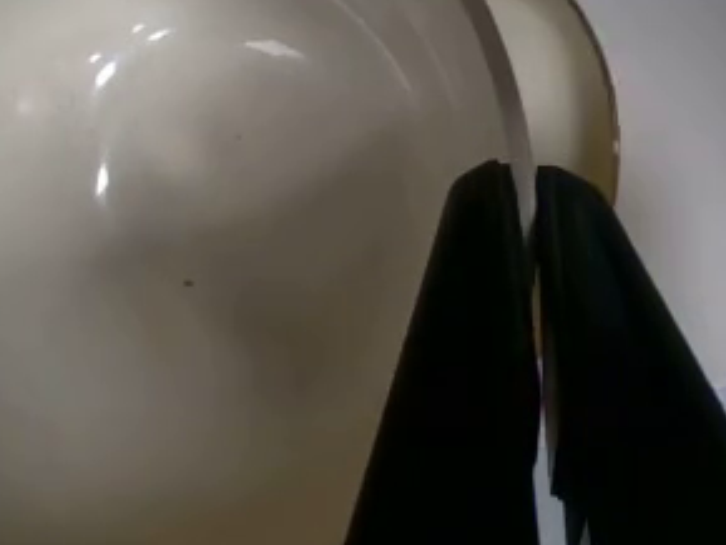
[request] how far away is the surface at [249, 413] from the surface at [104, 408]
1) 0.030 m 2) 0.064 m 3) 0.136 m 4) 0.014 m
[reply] 1
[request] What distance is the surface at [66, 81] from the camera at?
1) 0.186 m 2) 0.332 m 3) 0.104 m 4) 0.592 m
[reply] 1
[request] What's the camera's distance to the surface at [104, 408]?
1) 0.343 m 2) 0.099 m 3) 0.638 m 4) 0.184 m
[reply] 4
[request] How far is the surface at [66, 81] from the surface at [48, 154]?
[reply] 0.016 m
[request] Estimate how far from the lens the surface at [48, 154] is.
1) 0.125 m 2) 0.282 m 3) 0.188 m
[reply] 3
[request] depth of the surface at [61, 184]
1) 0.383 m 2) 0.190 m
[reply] 2
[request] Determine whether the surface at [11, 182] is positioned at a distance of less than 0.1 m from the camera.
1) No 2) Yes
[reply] 1
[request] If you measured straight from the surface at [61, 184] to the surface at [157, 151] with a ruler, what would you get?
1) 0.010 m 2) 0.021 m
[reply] 2
